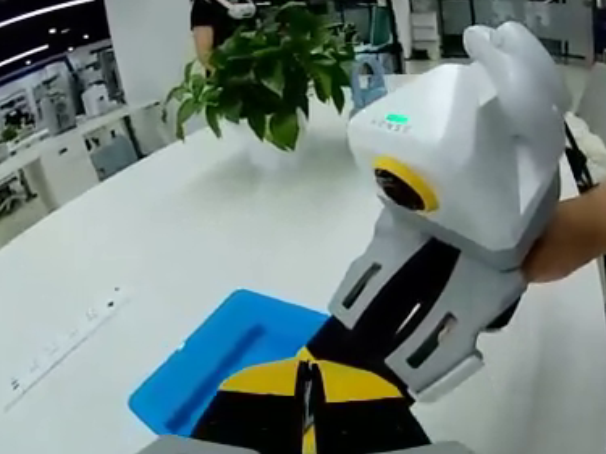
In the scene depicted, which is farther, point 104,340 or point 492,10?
point 492,10

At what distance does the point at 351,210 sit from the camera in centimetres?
54.2

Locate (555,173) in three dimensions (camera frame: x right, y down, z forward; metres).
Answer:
(0.092, -0.017, 0.099)

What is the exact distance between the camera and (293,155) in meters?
0.779

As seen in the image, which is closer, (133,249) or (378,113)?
(378,113)

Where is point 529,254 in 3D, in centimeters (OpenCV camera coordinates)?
(10.4, 1.5, 13.3)

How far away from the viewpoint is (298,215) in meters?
0.555

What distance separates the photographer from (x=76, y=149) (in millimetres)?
2154

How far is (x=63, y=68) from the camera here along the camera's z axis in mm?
3764

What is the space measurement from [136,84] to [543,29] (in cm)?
610.3

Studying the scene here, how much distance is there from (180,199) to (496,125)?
2.225 ft

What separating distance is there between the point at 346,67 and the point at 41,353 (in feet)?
2.451

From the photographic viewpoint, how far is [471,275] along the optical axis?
13.0cm

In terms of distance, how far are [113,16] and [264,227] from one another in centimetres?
353.6

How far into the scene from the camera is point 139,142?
136.46 inches

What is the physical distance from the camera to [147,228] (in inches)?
23.81

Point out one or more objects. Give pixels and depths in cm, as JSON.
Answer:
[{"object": "leafy plant", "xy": [264, 73], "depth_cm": 53.8}, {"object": "blue container", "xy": [210, 369], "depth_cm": 31.1}]
